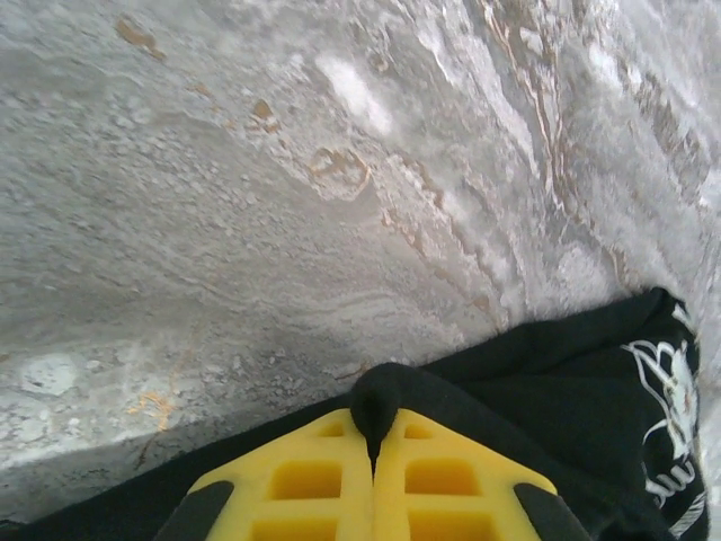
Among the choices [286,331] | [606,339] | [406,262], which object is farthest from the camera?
[606,339]

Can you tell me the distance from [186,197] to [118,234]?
19 mm

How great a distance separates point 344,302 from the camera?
147mm

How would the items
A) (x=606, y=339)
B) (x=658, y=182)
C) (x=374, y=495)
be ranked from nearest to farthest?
(x=374, y=495)
(x=606, y=339)
(x=658, y=182)

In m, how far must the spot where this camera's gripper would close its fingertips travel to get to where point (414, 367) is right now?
0.065

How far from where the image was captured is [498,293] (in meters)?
0.193

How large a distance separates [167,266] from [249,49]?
6.3cm

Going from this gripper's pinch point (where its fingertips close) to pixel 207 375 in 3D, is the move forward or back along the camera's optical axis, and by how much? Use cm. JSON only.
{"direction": "forward", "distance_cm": 3.1}

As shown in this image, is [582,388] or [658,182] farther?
[658,182]

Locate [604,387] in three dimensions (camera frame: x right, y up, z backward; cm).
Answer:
(10.9, -5.3, -20.0)

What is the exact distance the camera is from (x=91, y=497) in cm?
11.0

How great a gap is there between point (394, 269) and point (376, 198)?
2.6 centimetres

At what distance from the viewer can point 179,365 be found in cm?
11.9

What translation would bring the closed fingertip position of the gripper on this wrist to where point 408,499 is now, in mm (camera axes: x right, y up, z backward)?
(4, 4, 34)

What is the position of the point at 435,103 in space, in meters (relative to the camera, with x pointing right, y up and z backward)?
(0.025, 0.061, -0.160)

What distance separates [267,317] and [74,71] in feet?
0.252

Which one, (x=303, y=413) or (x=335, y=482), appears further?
(x=303, y=413)

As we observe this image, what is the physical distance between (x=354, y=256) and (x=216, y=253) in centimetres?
4.6

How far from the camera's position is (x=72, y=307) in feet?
0.339

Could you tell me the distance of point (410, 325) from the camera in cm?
16.5

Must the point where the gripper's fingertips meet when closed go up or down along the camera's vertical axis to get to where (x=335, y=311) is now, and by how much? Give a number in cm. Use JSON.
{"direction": "up", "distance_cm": 2.2}

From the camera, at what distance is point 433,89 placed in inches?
6.27

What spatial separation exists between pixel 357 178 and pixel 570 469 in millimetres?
147

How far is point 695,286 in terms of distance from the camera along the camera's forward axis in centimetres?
32.6

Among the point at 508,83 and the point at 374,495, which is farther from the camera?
the point at 508,83

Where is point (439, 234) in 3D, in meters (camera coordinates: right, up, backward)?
(0.028, 0.014, -0.169)

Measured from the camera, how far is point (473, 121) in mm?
173
